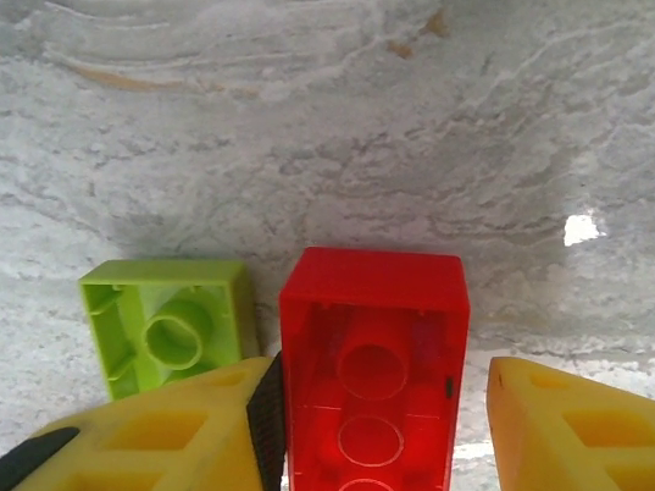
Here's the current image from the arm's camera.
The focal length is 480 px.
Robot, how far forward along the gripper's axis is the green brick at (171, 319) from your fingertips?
8 mm
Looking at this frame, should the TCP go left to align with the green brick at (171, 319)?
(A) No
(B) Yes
B
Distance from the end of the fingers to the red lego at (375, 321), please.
18 mm
